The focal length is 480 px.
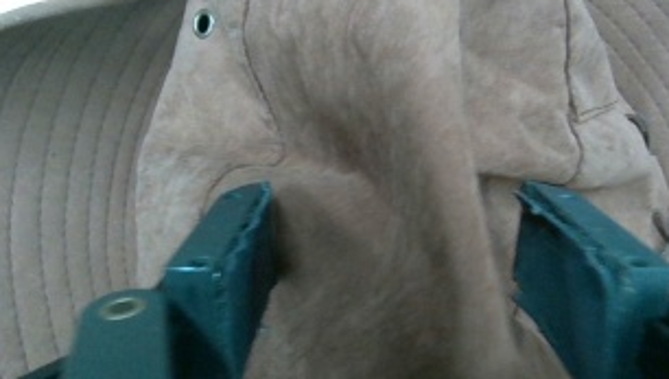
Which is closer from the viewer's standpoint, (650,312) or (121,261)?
(650,312)

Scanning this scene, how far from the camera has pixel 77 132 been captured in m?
0.18

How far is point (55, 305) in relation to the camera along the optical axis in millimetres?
176

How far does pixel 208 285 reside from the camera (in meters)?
0.07

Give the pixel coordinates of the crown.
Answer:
(407, 196)

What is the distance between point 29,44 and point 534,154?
0.537ft

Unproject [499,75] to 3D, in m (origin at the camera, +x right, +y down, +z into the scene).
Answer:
(0.032, -0.022, 0.091)

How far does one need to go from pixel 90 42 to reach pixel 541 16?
0.16 metres

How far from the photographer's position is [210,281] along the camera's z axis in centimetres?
7.0

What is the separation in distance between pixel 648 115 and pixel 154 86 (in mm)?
192

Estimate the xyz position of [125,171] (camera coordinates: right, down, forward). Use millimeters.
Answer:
(-81, -7, 188)

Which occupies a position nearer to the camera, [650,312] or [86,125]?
[650,312]

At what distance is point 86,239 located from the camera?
7.14 inches

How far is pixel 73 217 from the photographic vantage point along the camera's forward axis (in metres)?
0.18

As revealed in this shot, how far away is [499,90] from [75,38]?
5.93 inches

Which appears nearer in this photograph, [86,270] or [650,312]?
[650,312]

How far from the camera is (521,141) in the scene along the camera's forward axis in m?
0.10

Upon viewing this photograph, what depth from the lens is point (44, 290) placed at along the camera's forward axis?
0.18 m
